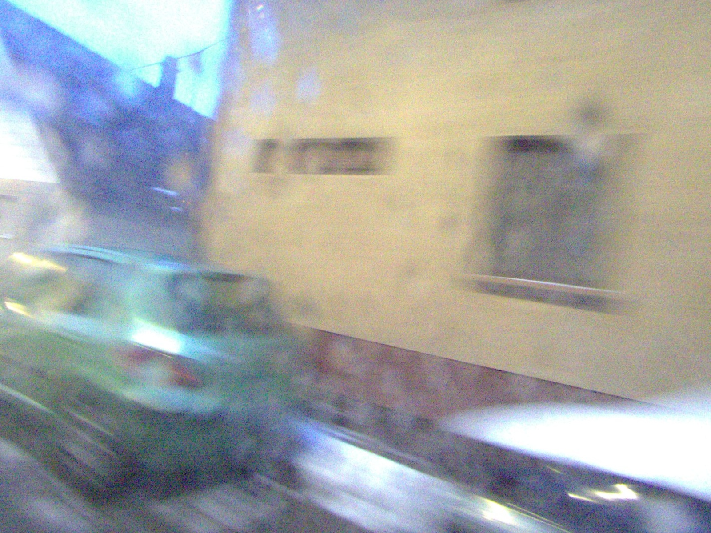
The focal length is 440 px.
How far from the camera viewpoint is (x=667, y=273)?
12.9 ft

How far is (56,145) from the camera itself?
1010cm

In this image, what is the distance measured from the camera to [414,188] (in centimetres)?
507

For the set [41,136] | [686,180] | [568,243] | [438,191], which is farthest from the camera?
[41,136]

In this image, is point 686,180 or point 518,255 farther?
point 518,255

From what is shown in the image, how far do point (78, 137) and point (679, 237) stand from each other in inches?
486

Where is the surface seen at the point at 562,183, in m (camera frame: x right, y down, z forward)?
(2.14, -0.83, 4.57)

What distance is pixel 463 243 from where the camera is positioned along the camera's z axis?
15.7 ft

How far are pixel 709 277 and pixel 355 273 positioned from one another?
3.41 m

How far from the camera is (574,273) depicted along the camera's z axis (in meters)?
4.44

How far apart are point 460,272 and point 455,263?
0.38 feet

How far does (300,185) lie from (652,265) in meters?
4.02

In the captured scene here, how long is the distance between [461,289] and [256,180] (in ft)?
10.6

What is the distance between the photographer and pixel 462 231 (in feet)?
15.8

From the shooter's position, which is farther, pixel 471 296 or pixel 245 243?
pixel 245 243

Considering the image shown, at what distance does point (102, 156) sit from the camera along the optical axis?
11.4 m

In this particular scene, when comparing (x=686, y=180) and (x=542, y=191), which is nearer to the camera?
(x=686, y=180)

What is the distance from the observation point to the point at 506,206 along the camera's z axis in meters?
4.80

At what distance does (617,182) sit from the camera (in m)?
4.32

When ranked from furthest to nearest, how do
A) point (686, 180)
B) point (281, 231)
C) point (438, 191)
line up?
1. point (281, 231)
2. point (438, 191)
3. point (686, 180)

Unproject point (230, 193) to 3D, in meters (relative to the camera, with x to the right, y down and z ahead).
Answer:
(-1.81, -1.01, 6.39)

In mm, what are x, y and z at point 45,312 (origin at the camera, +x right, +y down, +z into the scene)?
(-2255, 326, 3177)

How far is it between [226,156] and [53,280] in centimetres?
361
